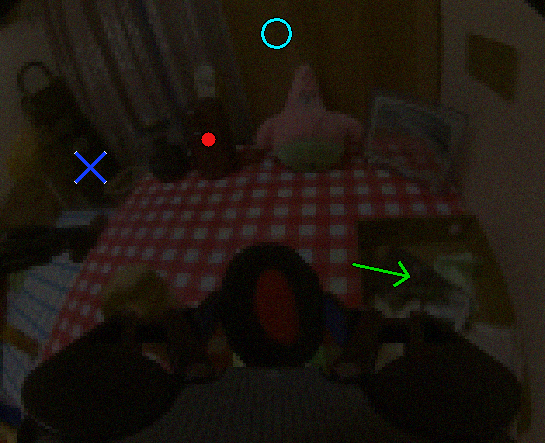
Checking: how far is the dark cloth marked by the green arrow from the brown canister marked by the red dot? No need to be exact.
51 centimeters
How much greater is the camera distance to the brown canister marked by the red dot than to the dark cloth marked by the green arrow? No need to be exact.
27 centimeters
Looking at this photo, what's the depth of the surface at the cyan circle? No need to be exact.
46 centimeters
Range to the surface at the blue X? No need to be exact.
183 centimeters
